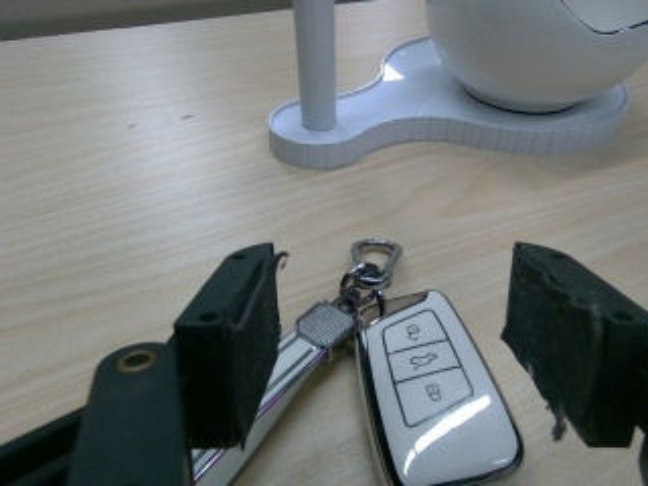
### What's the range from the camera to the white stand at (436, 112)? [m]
Looks like 0.260 metres.

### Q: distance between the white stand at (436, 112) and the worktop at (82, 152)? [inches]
It comes to 8.1 inches.

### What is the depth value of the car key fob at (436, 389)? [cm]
The car key fob at (436, 389) sits about 12.8 centimetres away.

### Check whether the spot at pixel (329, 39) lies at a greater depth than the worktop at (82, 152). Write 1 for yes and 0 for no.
0

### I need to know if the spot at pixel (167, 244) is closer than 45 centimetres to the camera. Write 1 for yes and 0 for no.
1

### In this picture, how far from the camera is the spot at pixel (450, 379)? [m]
It's 0.130 metres away.

